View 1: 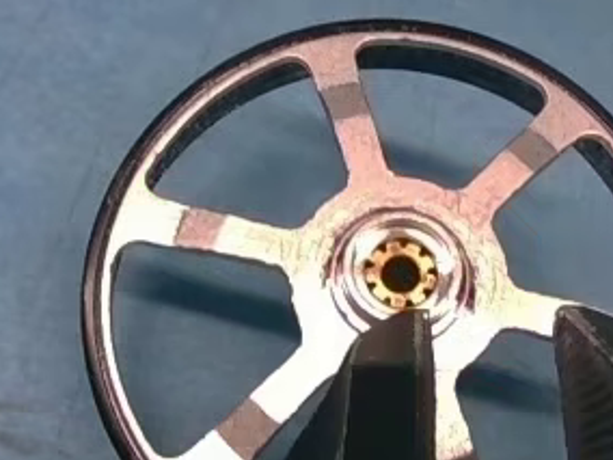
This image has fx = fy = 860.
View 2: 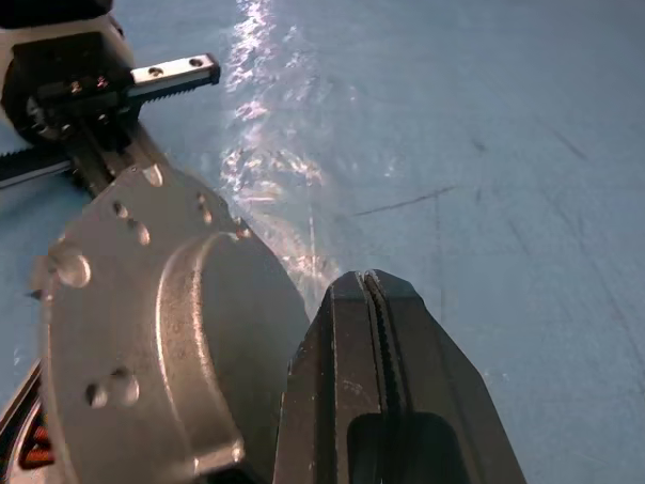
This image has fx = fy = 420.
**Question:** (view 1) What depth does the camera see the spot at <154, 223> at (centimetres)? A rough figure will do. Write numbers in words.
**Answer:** Twelve centimetres

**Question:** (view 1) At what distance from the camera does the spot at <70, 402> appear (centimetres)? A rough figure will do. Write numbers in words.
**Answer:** Thirteen centimetres

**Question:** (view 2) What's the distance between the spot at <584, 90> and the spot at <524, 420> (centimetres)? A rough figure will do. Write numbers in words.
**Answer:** Twenty-seven centimetres

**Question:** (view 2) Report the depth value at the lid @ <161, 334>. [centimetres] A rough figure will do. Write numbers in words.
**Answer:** Eight centimetres

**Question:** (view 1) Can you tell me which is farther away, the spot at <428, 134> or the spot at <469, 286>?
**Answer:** The spot at <428, 134>

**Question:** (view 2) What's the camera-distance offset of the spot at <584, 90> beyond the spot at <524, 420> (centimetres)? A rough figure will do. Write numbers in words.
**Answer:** Fifteen centimetres

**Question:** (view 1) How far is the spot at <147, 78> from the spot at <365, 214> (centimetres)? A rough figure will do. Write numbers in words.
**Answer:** Seven centimetres

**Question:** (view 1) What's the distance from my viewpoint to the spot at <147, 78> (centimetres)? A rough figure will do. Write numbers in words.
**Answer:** Seventeen centimetres

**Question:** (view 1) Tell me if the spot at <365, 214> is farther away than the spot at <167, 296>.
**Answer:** Nope

